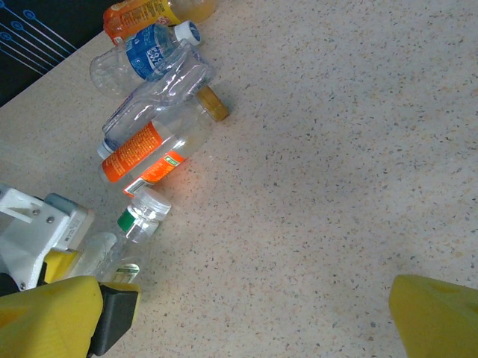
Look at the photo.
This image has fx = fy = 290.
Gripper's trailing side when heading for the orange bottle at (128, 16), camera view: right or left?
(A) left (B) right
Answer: B
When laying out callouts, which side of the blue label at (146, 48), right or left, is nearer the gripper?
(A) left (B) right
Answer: B
